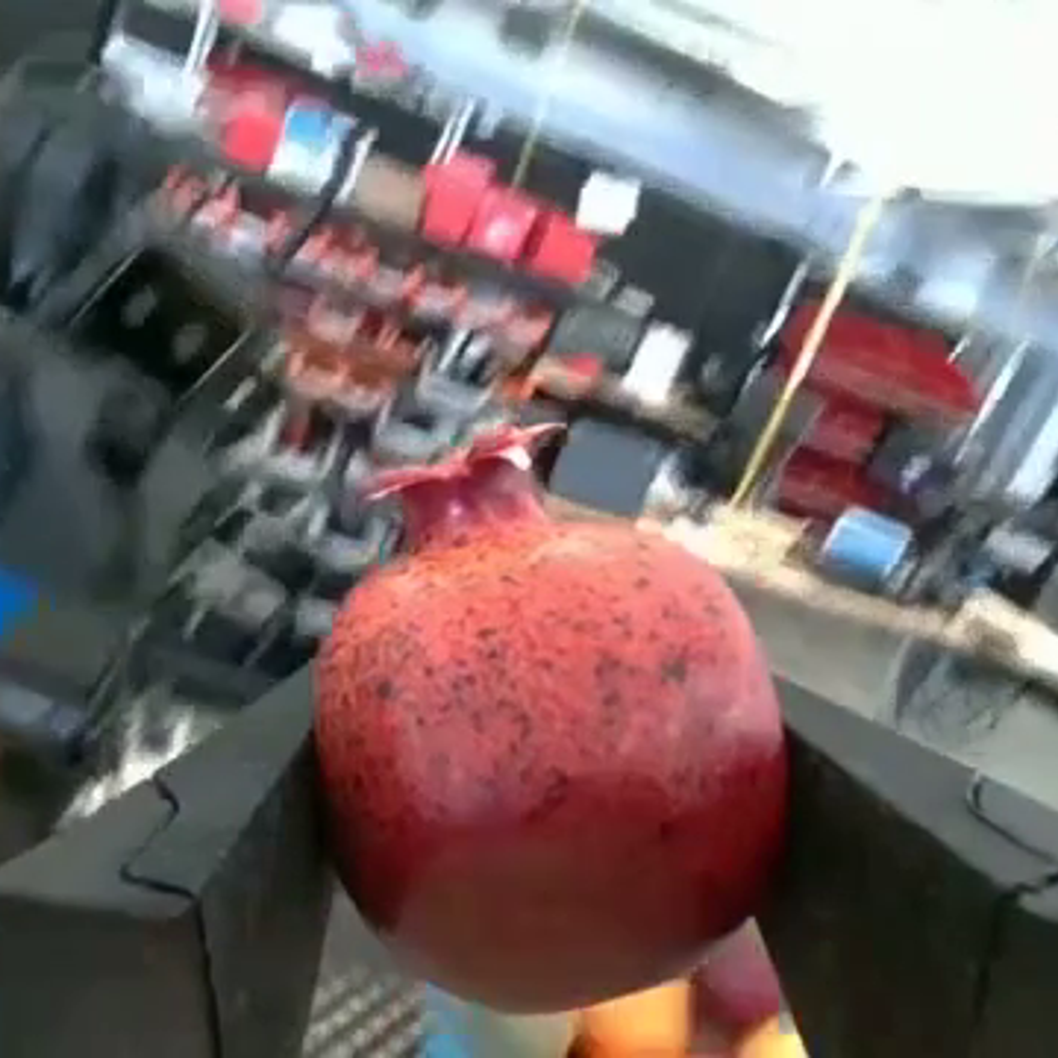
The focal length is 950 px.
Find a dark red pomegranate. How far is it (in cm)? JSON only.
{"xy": [553, 736], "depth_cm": 7.6}
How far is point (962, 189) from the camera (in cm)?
442.4
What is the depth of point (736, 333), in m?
4.832
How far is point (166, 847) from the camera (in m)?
0.063
